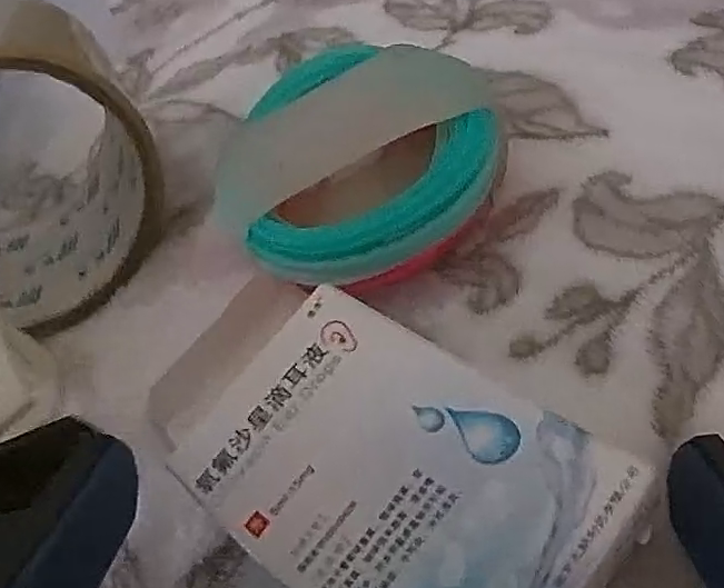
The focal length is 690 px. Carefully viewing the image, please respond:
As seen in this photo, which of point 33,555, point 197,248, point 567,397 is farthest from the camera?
point 197,248

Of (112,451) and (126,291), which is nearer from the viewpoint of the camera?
(112,451)

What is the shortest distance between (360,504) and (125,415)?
8.2cm

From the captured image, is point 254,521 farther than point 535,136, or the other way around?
point 535,136

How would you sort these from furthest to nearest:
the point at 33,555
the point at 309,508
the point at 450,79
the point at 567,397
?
the point at 450,79 > the point at 567,397 > the point at 309,508 > the point at 33,555

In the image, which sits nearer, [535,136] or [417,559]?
[417,559]

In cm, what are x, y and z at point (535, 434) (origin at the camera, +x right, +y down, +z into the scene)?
(2.5, 2.1, 9.7)

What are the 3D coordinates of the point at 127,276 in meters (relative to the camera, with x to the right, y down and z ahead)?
(-0.066, -0.004, 0.186)

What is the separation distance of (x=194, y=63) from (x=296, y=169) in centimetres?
12.3

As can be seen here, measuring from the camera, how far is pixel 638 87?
6.35 inches

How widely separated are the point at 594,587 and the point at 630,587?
17mm

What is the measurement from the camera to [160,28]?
272mm

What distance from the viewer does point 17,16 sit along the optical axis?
150 mm

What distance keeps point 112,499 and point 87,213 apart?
128mm

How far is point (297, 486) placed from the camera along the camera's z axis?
10.6 cm

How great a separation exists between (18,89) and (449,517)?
26.1 centimetres

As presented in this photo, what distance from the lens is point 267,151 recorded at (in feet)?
0.496

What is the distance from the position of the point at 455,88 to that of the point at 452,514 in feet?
0.298

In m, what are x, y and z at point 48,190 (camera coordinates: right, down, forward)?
(-0.115, -0.036, 0.230)

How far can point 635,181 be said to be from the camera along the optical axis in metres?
0.146

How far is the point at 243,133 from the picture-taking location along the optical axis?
0.161m

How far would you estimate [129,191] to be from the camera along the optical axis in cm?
18.7

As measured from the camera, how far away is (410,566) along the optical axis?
9.3 centimetres
